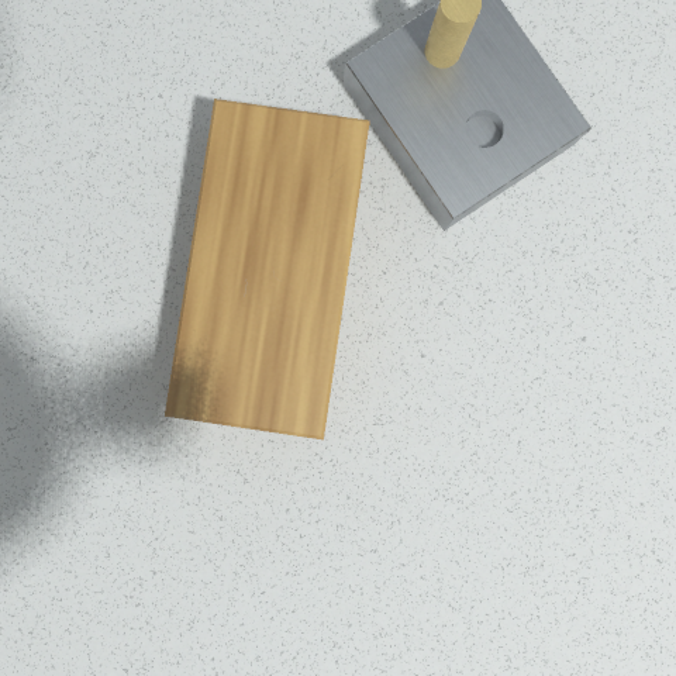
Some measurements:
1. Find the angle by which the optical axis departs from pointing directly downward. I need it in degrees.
about 4°
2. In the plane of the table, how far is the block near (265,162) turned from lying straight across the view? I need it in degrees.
about 82°
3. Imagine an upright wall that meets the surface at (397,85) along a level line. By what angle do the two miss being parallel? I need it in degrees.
about 90°
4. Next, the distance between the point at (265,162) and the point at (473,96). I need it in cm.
about 8.1 centimeters
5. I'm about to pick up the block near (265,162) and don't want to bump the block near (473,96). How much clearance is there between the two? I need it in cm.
about 0.7 centimeters
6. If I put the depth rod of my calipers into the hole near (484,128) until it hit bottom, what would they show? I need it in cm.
about 0.6 centimeters
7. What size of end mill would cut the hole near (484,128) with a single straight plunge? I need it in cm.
about 1.4 centimeters
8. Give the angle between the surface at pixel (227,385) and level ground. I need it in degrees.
about 0°
